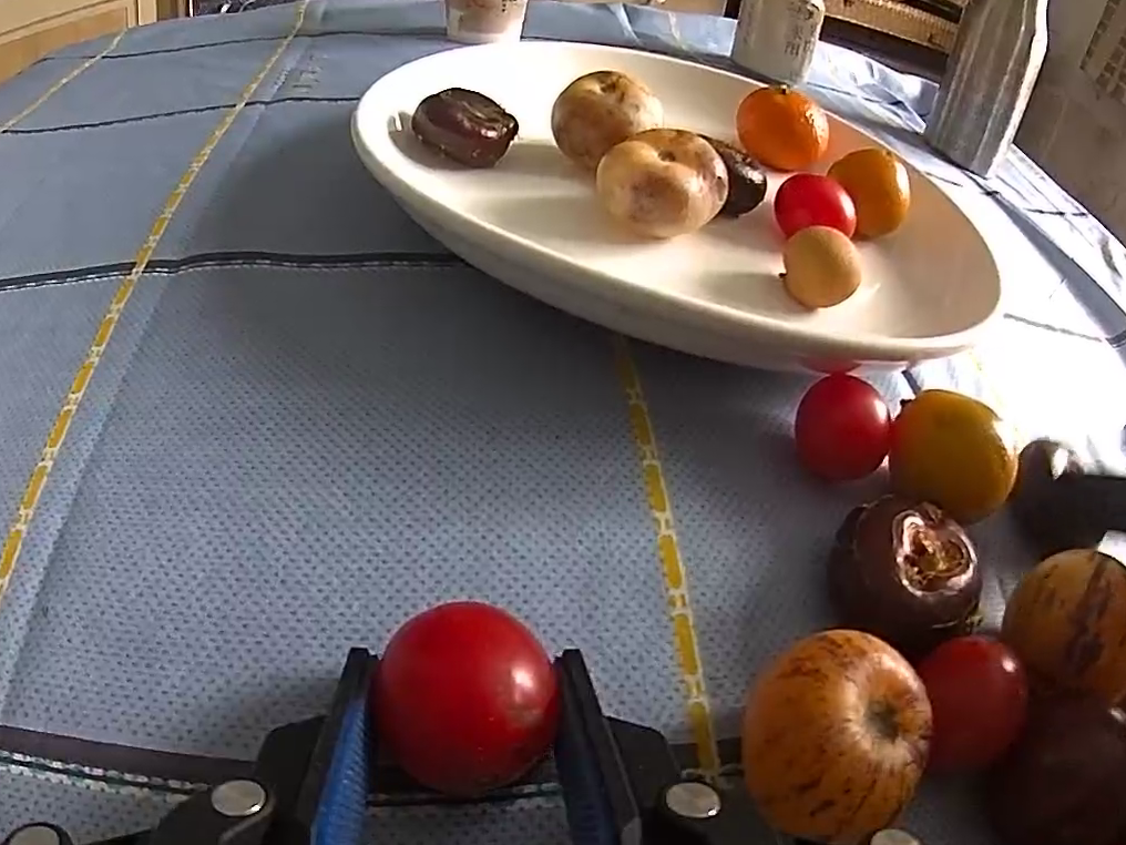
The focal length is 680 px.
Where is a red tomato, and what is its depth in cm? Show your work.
Position in the image: (469, 698)
Opposite edges: (374, 699), (558, 699)
Size in the image = 558 − 374 = 184 px
Actual size ≈ 2.9 cm
Distance from the camera = focal length × actual size / size in the image = 680 × 2.9 / 184 = 10.7 cm
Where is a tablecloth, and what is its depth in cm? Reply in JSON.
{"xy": [164, 462], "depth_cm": 15.9}
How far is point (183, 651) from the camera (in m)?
0.130
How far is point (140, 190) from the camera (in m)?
0.246
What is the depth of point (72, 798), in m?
0.108
